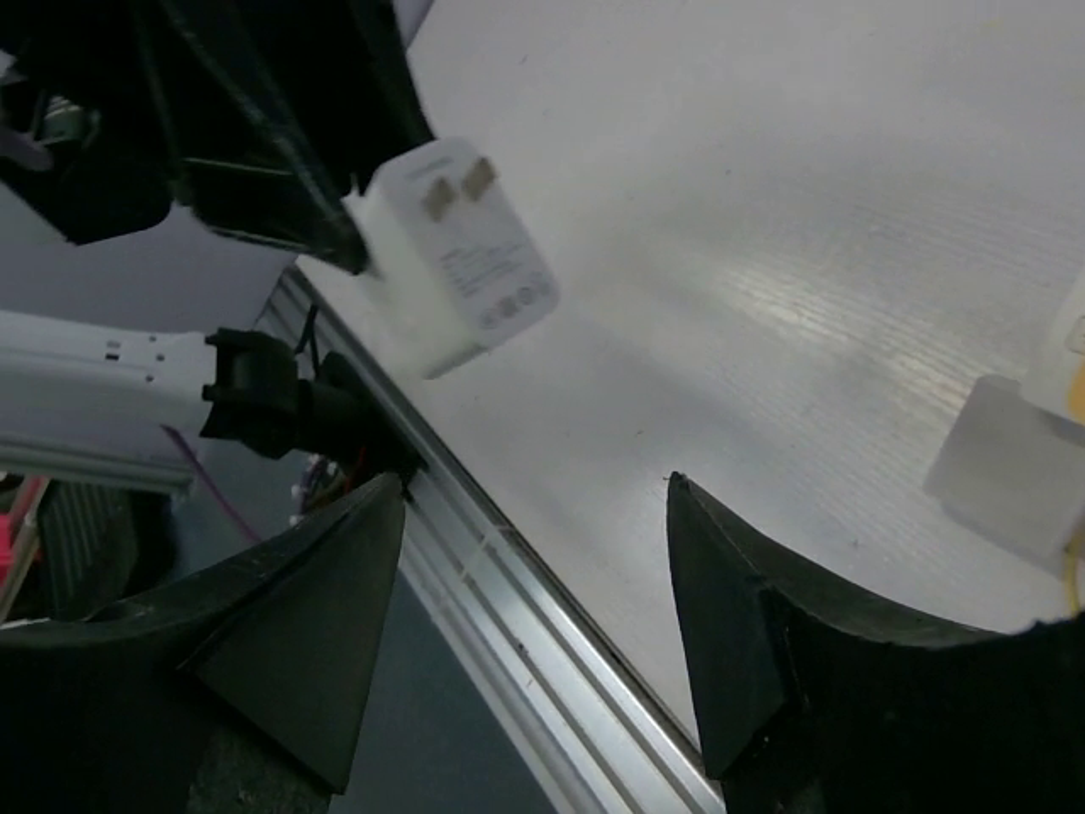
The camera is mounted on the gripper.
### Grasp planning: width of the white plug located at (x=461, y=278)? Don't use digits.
five centimetres

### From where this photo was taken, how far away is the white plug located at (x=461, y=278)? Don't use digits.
seventeen centimetres

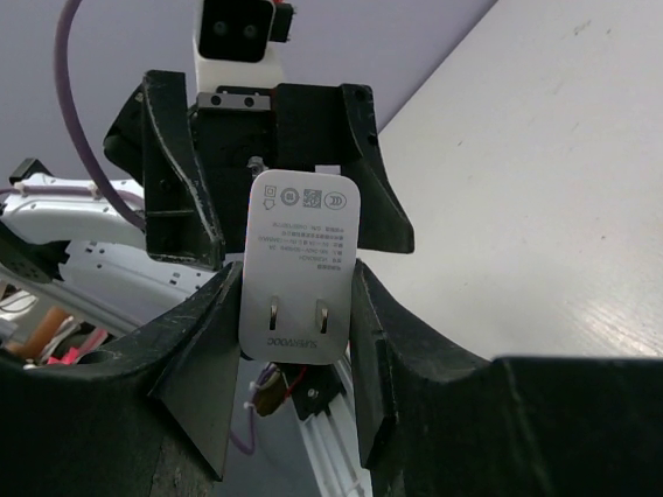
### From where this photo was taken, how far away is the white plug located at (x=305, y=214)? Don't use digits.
thirteen centimetres

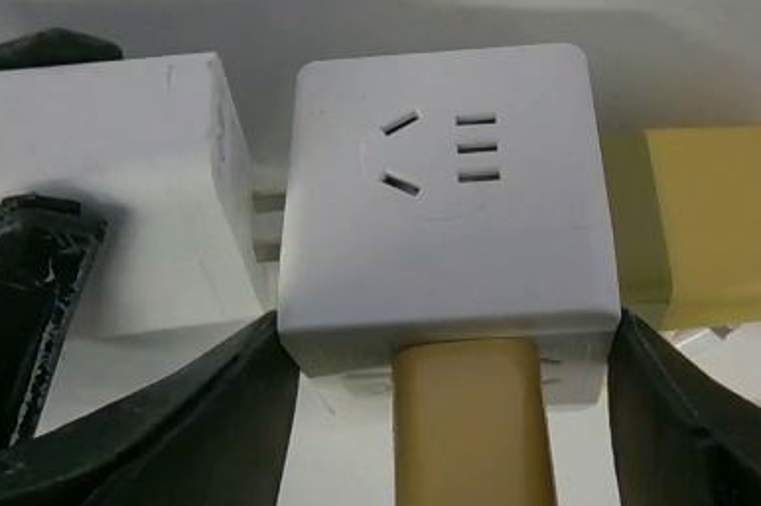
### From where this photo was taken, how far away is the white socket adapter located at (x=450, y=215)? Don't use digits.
fourteen centimetres

